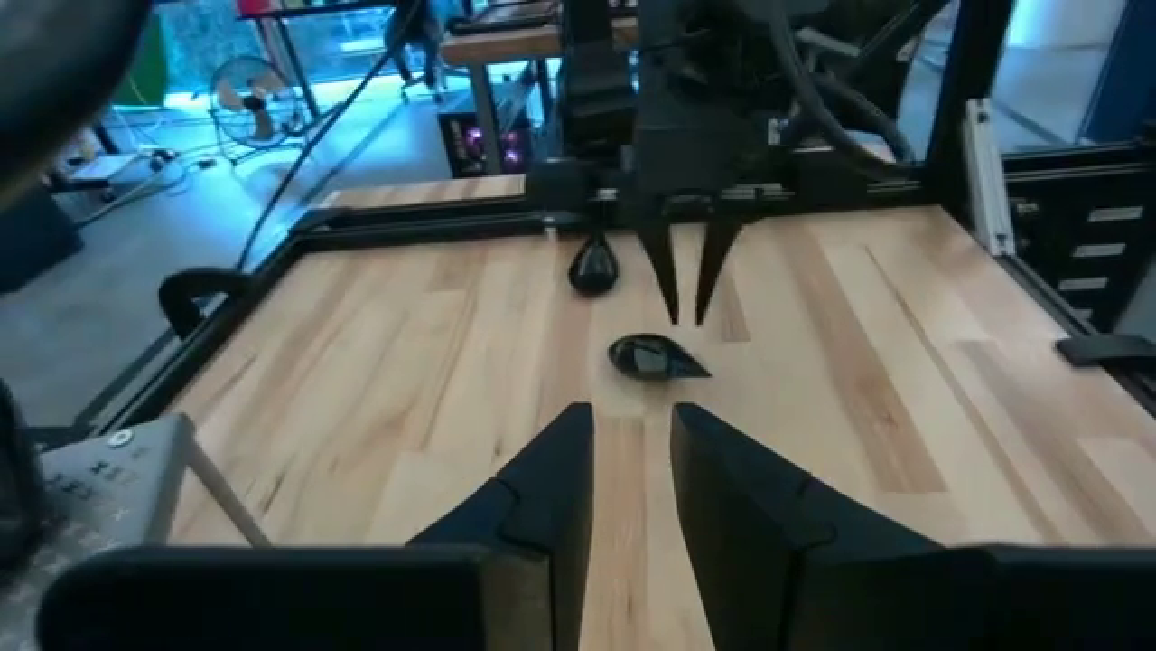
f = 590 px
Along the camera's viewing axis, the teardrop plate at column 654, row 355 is 452 mm out.
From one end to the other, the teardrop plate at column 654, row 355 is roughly 65 mm.
